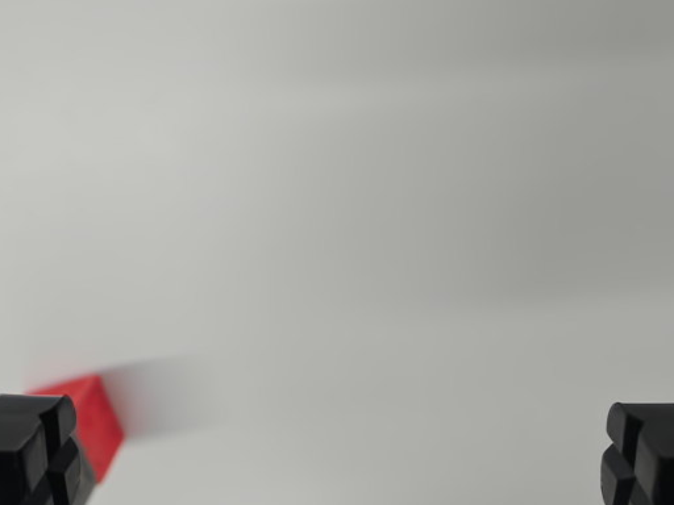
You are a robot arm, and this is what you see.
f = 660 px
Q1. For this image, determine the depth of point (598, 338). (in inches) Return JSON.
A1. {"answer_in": 18.4}

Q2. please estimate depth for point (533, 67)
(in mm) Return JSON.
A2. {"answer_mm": 416}

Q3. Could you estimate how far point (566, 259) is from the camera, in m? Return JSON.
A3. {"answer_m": 0.451}

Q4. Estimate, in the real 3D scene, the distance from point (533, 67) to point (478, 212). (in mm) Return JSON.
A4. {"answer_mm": 98}

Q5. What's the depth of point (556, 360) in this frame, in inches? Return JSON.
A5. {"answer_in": 18.6}

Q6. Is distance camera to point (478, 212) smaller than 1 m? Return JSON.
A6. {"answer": true}

